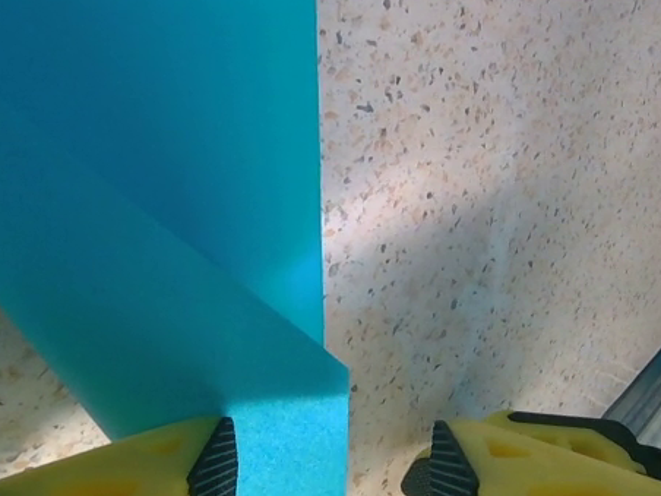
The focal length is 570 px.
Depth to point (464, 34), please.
15 cm

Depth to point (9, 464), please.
9 cm

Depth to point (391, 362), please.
17 cm

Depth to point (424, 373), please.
19 cm

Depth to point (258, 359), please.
10 cm

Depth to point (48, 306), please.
9 cm

